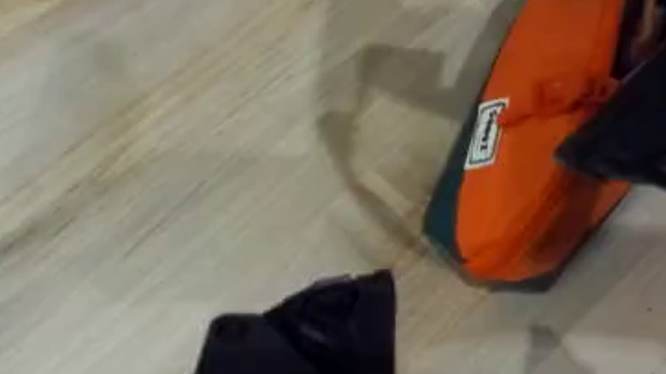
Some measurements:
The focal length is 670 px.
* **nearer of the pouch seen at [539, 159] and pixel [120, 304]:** The pouch seen at [539, 159]
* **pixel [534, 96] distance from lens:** 31 centimetres
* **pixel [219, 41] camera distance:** 39 centimetres
